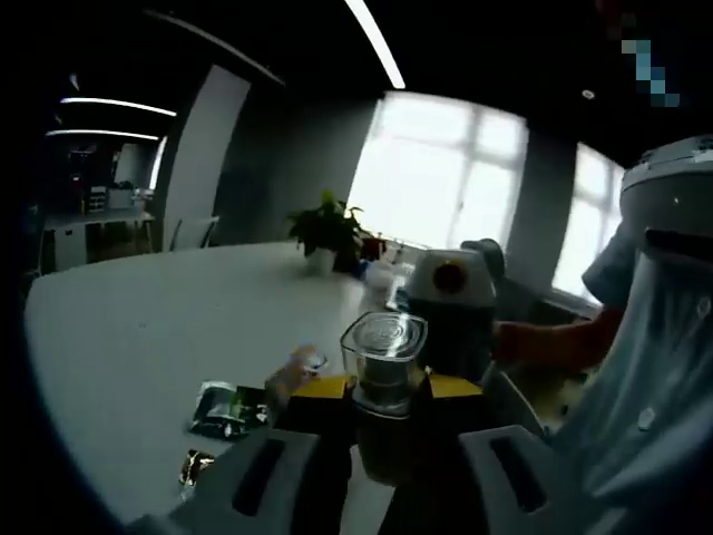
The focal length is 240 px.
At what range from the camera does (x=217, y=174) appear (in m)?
2.072

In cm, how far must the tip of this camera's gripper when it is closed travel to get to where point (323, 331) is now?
49.2

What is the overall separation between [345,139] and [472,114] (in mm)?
1457

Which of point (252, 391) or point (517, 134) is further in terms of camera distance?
point (517, 134)

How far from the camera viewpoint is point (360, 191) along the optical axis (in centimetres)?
244.7

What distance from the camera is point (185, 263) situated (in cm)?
70.5

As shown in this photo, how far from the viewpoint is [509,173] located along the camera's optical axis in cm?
203.0

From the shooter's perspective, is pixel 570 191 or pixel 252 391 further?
pixel 570 191

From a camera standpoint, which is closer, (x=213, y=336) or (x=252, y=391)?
(x=252, y=391)

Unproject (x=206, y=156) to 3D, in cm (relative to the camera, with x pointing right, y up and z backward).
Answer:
(-186.6, 126.2, -180.3)

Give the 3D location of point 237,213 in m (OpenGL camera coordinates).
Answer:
(-1.872, 0.794, -2.646)

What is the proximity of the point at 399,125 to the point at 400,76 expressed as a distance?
597mm

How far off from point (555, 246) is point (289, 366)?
262.5 centimetres

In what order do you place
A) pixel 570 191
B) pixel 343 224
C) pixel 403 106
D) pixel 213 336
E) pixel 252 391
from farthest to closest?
pixel 403 106 → pixel 570 191 → pixel 343 224 → pixel 213 336 → pixel 252 391

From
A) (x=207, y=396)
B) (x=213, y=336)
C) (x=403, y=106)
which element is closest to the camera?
(x=207, y=396)

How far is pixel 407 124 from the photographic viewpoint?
2.203m

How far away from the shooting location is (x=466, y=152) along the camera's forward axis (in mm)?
2111

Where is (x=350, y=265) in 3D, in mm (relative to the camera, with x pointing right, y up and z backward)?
(-149, 40, -1210)

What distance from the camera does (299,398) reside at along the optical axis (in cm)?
8.4

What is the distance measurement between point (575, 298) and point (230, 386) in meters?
2.861

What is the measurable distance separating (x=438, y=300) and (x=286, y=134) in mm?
3060

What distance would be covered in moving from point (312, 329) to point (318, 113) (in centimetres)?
277.3

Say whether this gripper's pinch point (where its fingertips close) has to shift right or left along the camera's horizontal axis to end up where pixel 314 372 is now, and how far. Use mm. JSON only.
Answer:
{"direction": "left", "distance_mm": 60}

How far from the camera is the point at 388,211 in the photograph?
7.930 feet

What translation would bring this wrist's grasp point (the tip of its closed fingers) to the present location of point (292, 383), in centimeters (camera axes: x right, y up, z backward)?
(-7.0, -4.1, -4.7)

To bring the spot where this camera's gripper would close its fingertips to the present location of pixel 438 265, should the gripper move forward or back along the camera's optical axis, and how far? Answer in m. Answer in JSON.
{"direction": "forward", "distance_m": 0.061}

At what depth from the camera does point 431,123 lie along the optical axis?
2137mm
